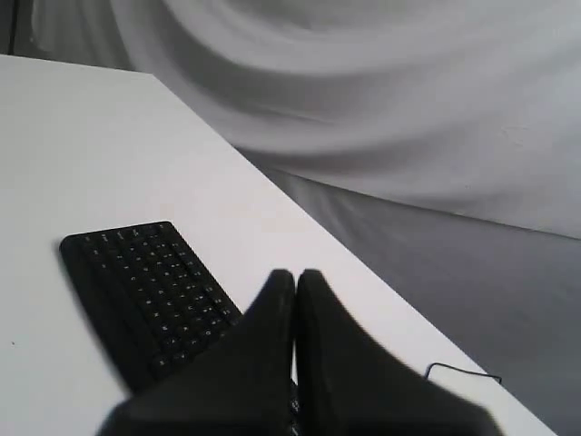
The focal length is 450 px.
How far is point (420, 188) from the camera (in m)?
1.162
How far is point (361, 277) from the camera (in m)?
0.717
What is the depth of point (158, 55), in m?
1.444
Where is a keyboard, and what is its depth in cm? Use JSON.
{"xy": [158, 309], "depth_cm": 47.6}
